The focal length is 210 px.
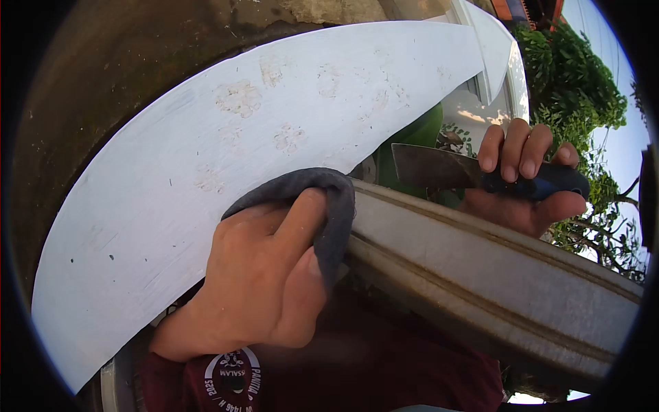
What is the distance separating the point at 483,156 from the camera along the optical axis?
0.127 m

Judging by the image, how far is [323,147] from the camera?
0.663ft

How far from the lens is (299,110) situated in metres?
0.179

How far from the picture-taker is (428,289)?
100 mm

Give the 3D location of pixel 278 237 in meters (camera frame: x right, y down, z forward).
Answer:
(-0.028, 0.020, 0.104)

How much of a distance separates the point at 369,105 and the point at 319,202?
0.161m

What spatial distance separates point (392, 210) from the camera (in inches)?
6.43

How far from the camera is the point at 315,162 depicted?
20.1 cm

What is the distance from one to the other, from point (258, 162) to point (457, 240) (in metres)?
0.164

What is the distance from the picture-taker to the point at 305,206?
0.365 ft

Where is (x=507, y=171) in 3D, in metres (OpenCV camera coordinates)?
(0.128, -0.020, 0.115)

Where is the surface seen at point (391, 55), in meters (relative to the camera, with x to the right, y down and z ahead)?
(0.075, -0.187, 0.221)

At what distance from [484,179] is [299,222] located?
0.500 ft

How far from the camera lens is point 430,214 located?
0.475 feet

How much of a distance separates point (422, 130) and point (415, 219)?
0.211m

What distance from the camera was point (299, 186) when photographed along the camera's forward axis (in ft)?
0.395
